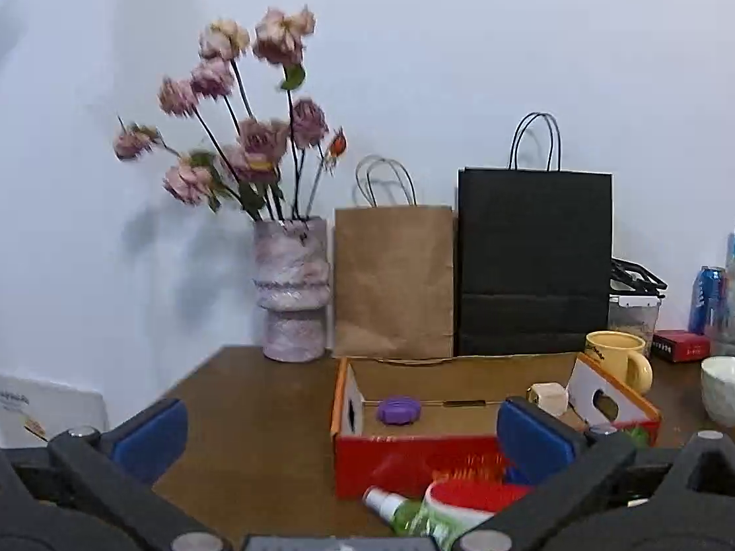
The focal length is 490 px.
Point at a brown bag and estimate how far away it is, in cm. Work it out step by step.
Pixel: (391, 253)
Edges: (334, 282), (453, 282)
Size in the image = 453 - 334 = 119 px
Real size ≈ 20.7 cm
Distance = focal length × real size / size in the image = 490 × 20.7 / 119 = 85.2 cm
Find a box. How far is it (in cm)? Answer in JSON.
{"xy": [461, 392], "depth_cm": 64.2}
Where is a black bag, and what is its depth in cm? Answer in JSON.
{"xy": [535, 235], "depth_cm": 73.8}
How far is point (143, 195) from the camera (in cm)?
94.8
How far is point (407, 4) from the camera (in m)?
0.806
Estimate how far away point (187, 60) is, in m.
0.886
